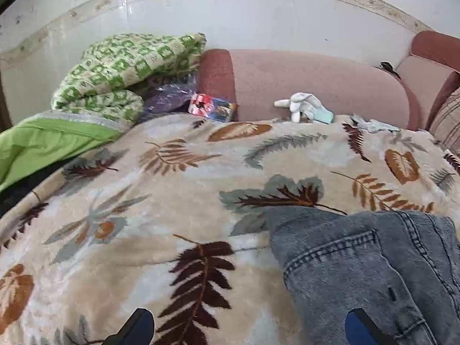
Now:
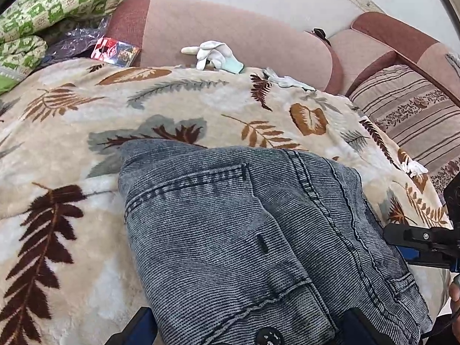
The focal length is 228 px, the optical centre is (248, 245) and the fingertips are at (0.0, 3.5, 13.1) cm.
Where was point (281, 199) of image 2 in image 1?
[400, 257]
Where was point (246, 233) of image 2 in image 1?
[380, 287]
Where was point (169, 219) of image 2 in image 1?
[326, 277]
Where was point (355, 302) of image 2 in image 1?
[453, 335]
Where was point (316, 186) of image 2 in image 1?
[423, 242]
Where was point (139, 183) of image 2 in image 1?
[296, 247]
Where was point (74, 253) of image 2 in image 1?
[231, 300]
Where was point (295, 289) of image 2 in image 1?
[414, 327]
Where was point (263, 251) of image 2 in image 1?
[392, 299]
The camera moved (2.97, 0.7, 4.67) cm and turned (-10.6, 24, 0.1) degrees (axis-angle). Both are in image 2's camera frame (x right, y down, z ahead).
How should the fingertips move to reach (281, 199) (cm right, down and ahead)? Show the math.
Same point in image 1: (400, 257)
Lens distortion: too large to triangulate
Depth ≈ 14.5 cm
Right of the camera = (x − centre x) × depth ÷ focal length = (281 − 248) × 14.5 ÷ 228 = 2.1 cm
Down from the camera = (y − centre y) × depth ÷ focal length = (199 − 245) × 14.5 ÷ 228 = -2.9 cm
From the fingertips = (right, down, depth) − fingertips = (2.1, -2.9, 14.5) − (0.0, 3.5, 13.1) = (2.1, -6.4, 1.4) cm
Between the fingers? no
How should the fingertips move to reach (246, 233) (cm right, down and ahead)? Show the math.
Same point in image 1: (380, 287)
Lens distortion: too large to triangulate
Depth ≈ 12.6 cm
Right of the camera = (x − centre x) × depth ÷ focal length = (246 − 248) × 12.6 ÷ 228 = -0.1 cm
Down from the camera = (y − centre y) × depth ÷ focal length = (233 − 245) × 12.6 ÷ 228 = -0.7 cm
From the fingertips = (right, down, depth) − fingertips = (-0.1, -0.7, 12.6) − (0.0, 3.5, 13.1) = (-0.1, -4.2, -0.5) cm
Between the fingers? no
